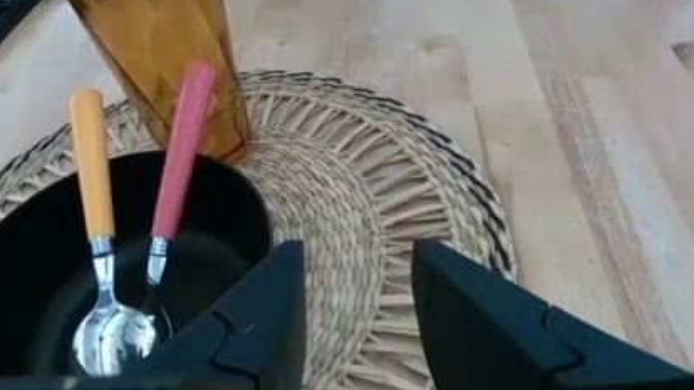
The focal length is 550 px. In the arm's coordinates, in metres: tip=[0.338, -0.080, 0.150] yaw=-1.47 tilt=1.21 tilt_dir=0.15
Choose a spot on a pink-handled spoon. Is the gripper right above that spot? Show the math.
Pink-handled spoon: at (171, 174)
Where the gripper would land: below the image
Gap right in the image ≈ -0.092 m
Gap up in the image ≈ 0.138 m
Image right, in the arm's axes = (cos(yaw), sin(yaw)) = (cos(-1.47), sin(-1.47)) = (0.101, -0.995)
Image up, in the arm's axes = (-sin(yaw), cos(yaw)) = (0.995, 0.101)
Move = gap right · image right + gap up · image up = -0.092 · (0.101, -0.995) + 0.138 · (0.995, 0.101) = (0.128, 0.105) m
Goal = tip + move = (0.338, -0.080) + (0.128, 0.105) = (0.466, 0.025) m
Distance to move = √(0.128² + 0.105²) = 0.166 m
Lined up (within 0.02 m)? 0.166 ≥ 0.02, so no
